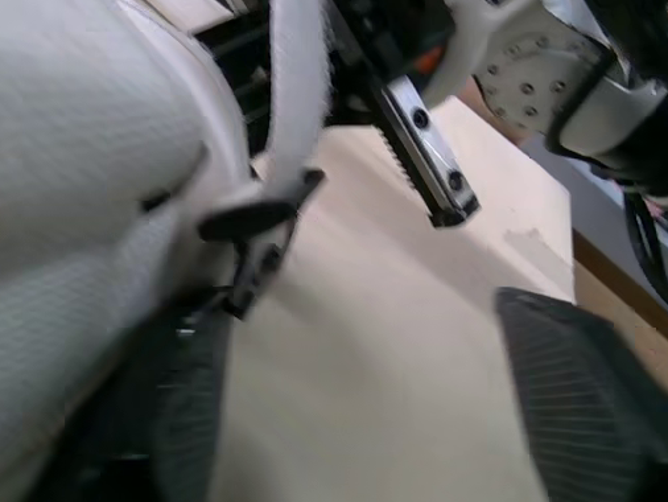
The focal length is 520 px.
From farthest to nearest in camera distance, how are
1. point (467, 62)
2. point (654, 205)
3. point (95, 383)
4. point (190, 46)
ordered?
point (654, 205) > point (467, 62) > point (190, 46) > point (95, 383)

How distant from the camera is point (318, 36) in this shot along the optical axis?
0.08 metres

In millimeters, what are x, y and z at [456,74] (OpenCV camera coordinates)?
(35, -50, 149)

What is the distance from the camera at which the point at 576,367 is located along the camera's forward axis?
0.233 feet

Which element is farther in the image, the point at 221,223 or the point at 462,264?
the point at 462,264

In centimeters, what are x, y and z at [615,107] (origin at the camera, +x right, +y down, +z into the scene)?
(10.7, -5.5, 20.0)

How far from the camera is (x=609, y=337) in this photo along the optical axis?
0.245 feet

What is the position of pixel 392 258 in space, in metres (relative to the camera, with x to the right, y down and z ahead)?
(0.024, 0.003, 0.218)

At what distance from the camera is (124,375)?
67mm

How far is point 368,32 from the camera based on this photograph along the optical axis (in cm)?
12.4

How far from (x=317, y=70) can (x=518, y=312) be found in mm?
54

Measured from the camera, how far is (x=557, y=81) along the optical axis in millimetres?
198

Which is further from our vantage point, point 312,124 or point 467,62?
point 467,62

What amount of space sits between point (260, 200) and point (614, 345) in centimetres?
5.5

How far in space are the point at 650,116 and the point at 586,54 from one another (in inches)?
1.55

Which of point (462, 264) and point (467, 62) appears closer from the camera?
point (467, 62)

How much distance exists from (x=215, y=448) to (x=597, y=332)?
6.1 cm

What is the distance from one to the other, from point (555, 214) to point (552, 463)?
383mm

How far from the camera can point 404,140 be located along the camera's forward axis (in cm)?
13.6

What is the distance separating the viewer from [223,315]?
8.8cm

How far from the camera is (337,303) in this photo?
172 millimetres

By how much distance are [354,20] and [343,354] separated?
0.09m

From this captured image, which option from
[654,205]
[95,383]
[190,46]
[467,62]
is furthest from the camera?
[654,205]
